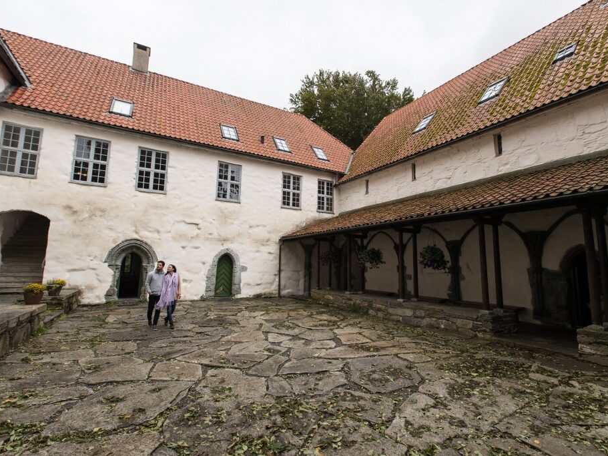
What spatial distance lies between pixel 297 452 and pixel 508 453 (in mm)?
1814

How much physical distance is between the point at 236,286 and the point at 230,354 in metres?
8.00

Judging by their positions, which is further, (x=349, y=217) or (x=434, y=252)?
(x=349, y=217)

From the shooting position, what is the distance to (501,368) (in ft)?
15.4

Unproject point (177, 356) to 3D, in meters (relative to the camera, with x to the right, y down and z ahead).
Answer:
(-2.13, 2.18, 5.08)

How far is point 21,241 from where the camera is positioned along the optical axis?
11447mm

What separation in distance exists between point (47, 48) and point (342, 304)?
16.9 m

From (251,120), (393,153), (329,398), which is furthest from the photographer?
(251,120)

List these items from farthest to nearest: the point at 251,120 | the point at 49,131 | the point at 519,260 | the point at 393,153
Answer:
the point at 251,120, the point at 393,153, the point at 49,131, the point at 519,260

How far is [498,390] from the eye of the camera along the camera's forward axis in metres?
3.86

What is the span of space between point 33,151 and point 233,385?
444 inches

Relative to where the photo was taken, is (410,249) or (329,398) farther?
(410,249)

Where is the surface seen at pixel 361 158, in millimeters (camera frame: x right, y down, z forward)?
(3056, -3693, 15903)

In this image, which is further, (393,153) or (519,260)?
(393,153)

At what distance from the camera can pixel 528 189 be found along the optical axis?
249 inches

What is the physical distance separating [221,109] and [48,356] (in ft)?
44.7

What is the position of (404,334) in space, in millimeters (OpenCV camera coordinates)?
(2356, 2493, 7030)

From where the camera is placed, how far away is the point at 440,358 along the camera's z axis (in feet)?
16.7

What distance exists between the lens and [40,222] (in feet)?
42.6

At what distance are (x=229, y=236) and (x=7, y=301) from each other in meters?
7.09

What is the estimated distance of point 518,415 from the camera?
3206mm

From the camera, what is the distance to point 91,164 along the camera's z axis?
1095 centimetres

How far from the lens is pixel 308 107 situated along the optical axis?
24.0 meters
